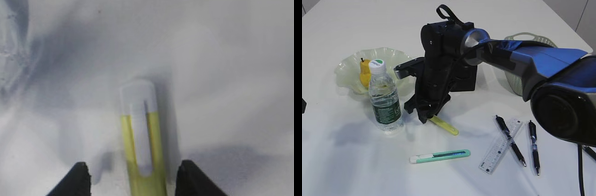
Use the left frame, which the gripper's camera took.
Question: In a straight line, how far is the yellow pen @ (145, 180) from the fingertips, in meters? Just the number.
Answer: 0.007

